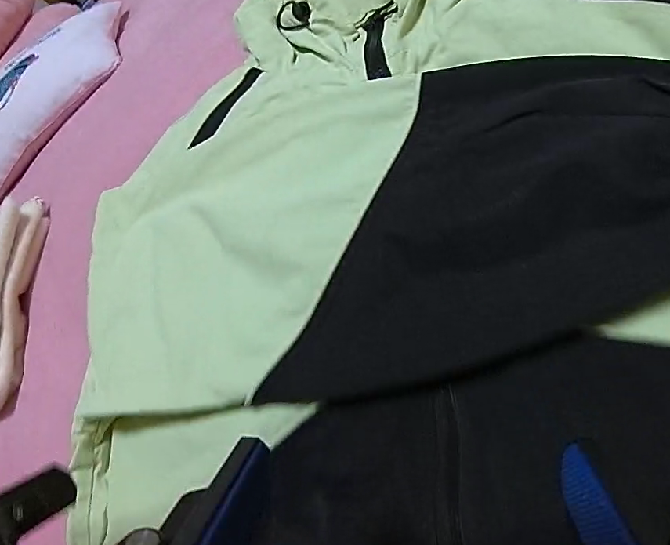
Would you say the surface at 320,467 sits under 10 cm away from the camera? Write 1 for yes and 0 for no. 0
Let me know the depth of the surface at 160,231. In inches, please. 13.1
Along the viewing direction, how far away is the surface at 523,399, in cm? 16.5
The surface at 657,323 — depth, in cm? 14.8
